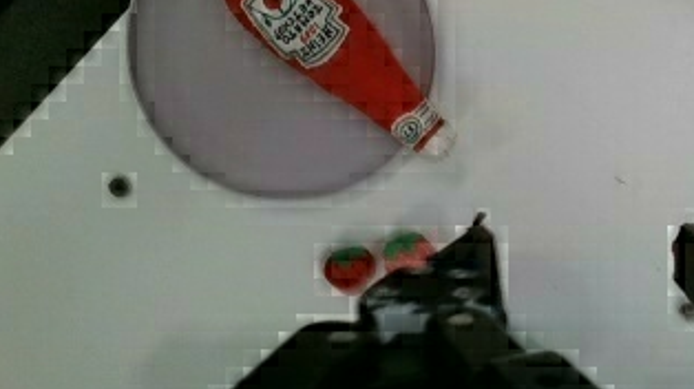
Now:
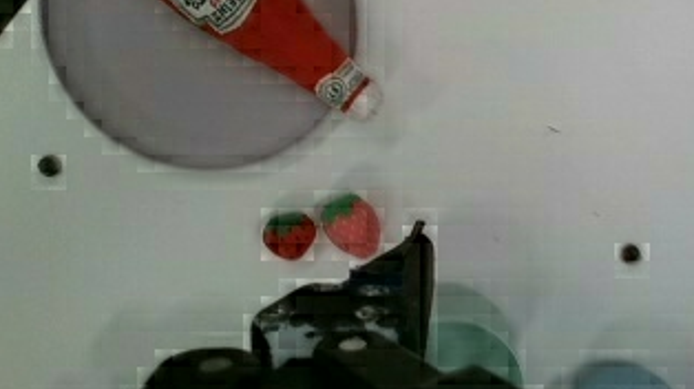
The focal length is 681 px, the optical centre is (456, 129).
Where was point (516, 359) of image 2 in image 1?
hidden
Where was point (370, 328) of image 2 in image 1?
on the gripper
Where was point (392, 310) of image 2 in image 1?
on the gripper
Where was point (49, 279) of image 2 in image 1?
out of view
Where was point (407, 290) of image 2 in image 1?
on the gripper
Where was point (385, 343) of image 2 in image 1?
on the gripper
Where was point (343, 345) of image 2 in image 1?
on the gripper
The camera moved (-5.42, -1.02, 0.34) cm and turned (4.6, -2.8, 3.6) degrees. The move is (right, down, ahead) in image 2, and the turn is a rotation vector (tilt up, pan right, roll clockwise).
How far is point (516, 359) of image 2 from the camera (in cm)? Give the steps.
Match in image 1: hidden, so can't triangulate
Estimated depth ≈ 53.2 cm
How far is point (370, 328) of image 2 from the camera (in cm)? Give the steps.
Match in image 1: it moves with the camera, so can't triangulate
Estimated depth ≈ 10.6 cm
